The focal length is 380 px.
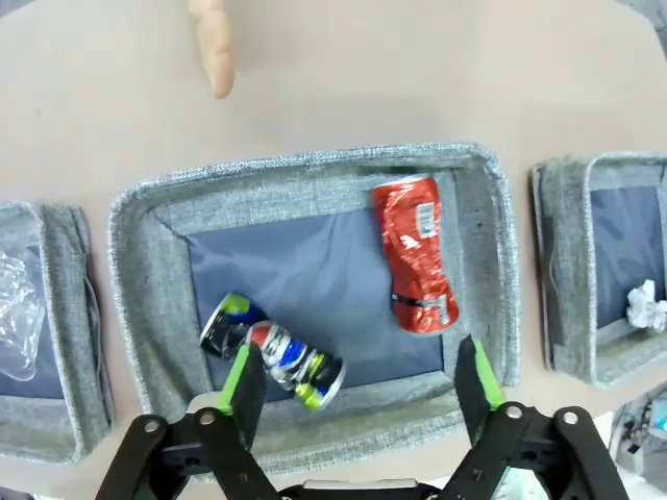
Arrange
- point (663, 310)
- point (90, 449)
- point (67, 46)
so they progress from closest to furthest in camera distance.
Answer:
point (90, 449) → point (67, 46) → point (663, 310)

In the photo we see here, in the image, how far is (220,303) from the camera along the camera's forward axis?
0.986 feet

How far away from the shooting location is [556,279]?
0.324 metres

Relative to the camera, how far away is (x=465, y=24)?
339 mm

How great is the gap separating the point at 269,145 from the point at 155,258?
136 mm

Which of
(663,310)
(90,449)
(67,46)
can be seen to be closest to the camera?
(90,449)

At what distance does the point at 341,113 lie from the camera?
0.323 meters

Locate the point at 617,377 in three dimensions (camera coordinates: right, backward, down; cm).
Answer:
(27.6, -28.7, 12.1)

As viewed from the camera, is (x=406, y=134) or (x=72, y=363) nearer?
(x=72, y=363)

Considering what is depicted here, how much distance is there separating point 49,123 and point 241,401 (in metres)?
0.358

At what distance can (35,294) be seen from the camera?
0.276 meters

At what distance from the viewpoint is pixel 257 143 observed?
31.4cm

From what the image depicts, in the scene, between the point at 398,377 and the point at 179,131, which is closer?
the point at 179,131

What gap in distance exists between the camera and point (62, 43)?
0.914 ft

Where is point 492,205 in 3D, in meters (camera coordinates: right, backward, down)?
(0.121, -0.279, -0.039)

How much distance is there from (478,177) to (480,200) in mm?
20

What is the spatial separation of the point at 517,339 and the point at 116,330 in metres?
0.346

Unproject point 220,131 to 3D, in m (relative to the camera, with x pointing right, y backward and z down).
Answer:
(-0.104, -0.309, -0.108)

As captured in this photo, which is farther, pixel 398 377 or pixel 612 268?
pixel 612 268

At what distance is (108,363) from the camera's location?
0.298m

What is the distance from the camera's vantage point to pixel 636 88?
0.381 m

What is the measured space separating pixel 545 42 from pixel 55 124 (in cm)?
55.0

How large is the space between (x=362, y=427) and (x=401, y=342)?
0.277ft
